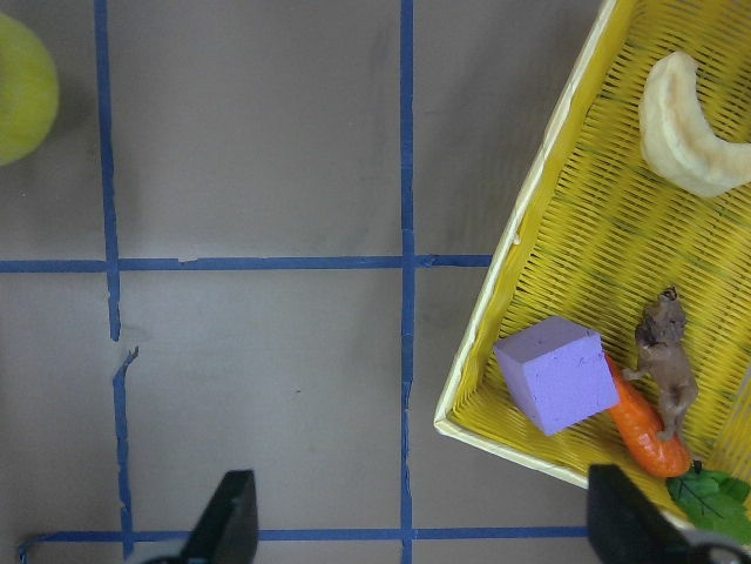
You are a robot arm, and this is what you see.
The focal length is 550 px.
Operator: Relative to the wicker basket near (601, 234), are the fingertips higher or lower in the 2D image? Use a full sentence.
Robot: The fingertips are lower in the 2D image.
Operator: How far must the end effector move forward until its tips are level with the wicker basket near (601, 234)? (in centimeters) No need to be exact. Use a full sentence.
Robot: Moving straight along its axis, the tool tip reaches the level of the wicker basket after 29 cm.
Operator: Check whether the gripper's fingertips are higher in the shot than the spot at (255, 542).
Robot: Yes.
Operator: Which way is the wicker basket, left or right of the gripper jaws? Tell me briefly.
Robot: Measured against the claw, the wicker basket lies right.
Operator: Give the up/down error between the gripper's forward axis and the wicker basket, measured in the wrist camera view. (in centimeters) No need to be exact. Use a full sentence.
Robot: From the hand camera's perspective, the wicker basket is offset from the gripper centerline by 7 cm up.
